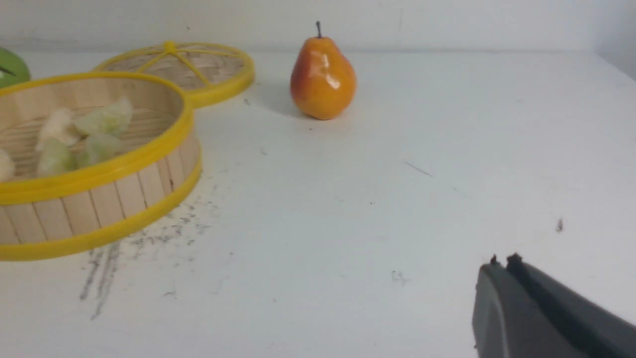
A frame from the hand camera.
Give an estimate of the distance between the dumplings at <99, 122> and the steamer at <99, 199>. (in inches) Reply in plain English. Just about 5.1 inches.
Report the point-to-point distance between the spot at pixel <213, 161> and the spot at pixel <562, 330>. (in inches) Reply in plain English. That's roughly 16.2 inches.
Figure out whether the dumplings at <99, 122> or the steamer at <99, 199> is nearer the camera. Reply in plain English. The steamer is closer to the camera.
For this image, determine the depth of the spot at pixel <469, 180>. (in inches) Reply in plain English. The camera is 16.8 inches from the spot at pixel <469, 180>.
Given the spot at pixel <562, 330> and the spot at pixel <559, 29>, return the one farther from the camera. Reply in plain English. The spot at pixel <559, 29> sits farther back.
